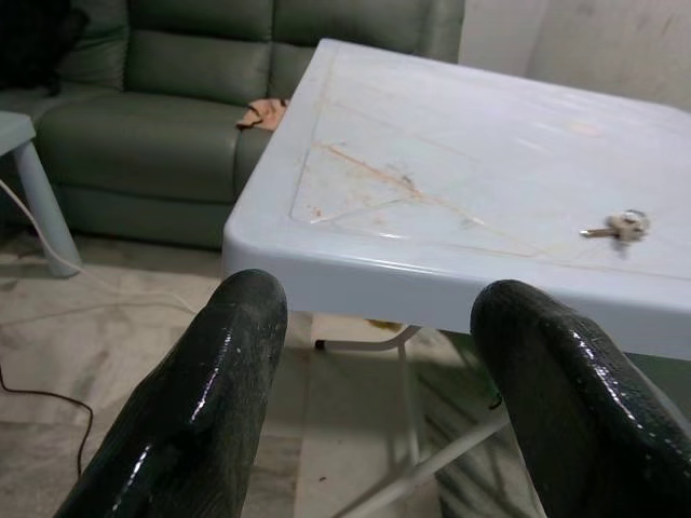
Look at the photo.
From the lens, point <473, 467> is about 0.94 m away.
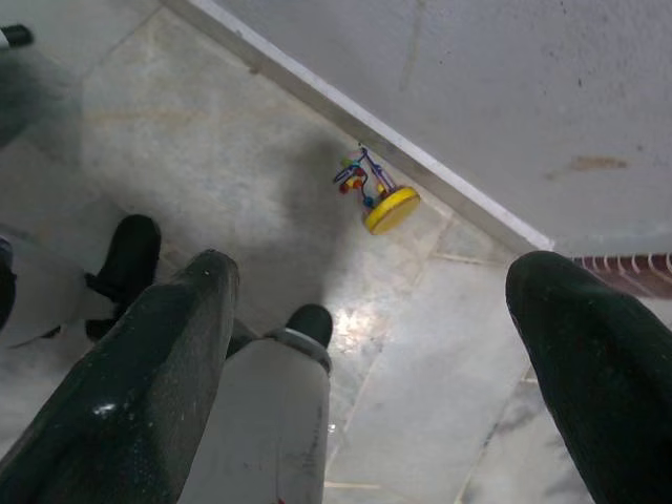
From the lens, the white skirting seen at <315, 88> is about 0.56 m away.
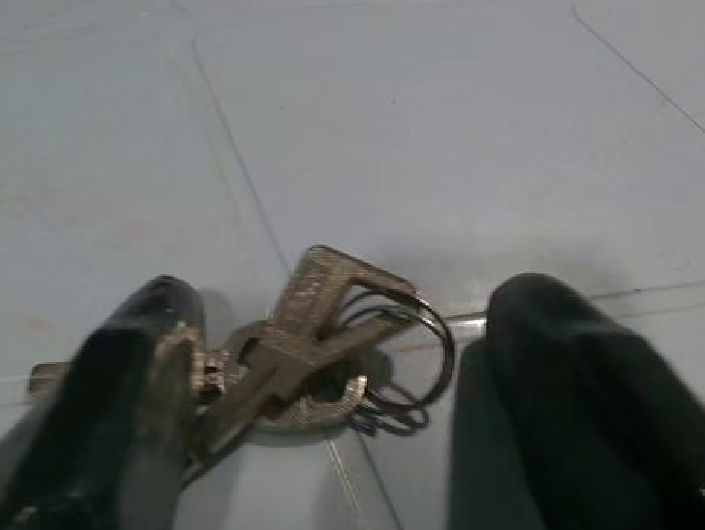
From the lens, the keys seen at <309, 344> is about 0.10 m away.
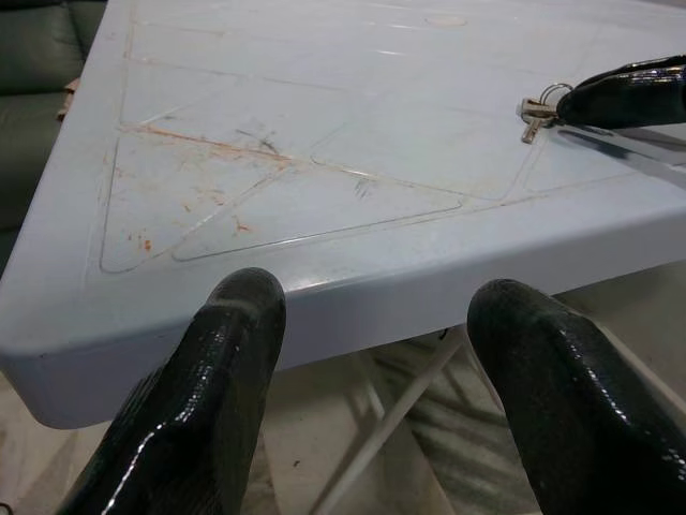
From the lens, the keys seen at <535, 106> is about 0.30 m away.
